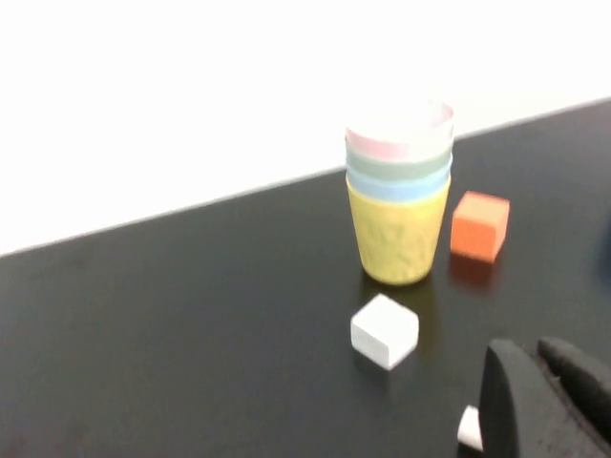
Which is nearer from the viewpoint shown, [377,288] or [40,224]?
[377,288]

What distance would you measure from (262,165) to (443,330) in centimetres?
28.8

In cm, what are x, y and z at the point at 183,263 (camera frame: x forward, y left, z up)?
(55.1, 11.8, -2.7)

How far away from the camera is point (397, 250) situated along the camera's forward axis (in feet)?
1.54

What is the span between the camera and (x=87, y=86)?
1.714 feet

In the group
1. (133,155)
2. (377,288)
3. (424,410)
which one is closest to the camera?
(424,410)

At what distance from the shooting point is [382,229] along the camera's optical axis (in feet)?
1.50

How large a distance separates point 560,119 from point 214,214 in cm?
47.0

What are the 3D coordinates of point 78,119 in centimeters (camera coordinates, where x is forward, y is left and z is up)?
(53.7, 21.0, 10.7)

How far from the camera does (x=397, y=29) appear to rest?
0.62 meters

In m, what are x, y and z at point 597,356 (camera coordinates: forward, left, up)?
(0.420, -0.207, -0.087)

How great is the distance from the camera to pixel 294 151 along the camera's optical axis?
2.128 feet

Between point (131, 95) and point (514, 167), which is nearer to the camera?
point (131, 95)

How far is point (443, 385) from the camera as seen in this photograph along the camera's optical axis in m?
0.41

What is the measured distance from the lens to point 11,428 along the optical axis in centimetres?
40.2

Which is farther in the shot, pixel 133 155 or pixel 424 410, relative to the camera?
pixel 133 155

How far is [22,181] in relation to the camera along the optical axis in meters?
0.55

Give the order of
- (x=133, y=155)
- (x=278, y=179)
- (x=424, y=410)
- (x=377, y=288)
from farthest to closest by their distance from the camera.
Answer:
(x=278, y=179), (x=133, y=155), (x=377, y=288), (x=424, y=410)

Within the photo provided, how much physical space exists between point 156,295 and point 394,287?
0.688 feet

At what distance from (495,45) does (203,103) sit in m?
0.35

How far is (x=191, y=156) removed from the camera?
1.976 feet

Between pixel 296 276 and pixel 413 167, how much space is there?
16.3 cm

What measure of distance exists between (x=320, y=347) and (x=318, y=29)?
0.32m
